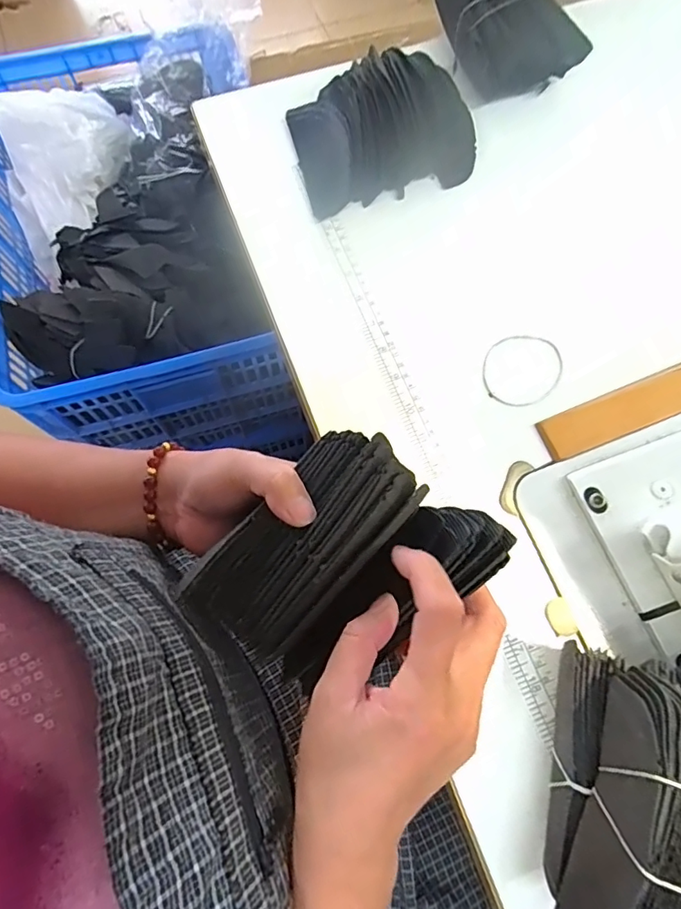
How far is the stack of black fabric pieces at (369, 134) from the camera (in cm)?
44.5
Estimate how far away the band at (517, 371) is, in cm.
38.9
